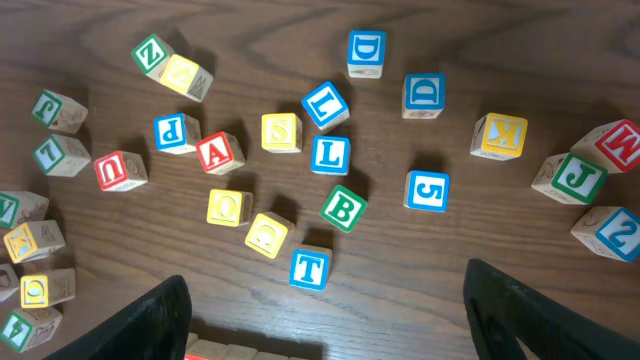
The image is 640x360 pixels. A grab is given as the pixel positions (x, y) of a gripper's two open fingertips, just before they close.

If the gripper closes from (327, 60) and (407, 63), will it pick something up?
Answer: Yes

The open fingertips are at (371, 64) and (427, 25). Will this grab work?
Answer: No

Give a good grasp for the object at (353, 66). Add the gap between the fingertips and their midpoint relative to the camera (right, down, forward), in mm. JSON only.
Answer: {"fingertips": [[338, 60], [396, 60]], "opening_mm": 52, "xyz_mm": [45, -107, 293]}

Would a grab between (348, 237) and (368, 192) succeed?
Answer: Yes

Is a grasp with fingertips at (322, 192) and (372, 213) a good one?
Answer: Yes

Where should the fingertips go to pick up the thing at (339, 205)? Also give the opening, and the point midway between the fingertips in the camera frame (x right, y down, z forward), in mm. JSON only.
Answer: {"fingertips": [[320, 192], [370, 223]], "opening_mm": 52, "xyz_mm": [25, 26, 288]}

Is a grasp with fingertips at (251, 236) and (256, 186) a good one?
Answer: No

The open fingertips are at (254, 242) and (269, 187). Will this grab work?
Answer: No

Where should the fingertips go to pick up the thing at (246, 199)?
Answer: [[224, 234], [245, 178]]

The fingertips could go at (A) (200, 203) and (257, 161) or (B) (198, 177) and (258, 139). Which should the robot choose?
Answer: B

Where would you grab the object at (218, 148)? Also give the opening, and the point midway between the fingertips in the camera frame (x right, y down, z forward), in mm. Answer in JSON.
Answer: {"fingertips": [[204, 173], [248, 138]], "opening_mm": 55, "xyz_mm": [-86, -21, 308]}

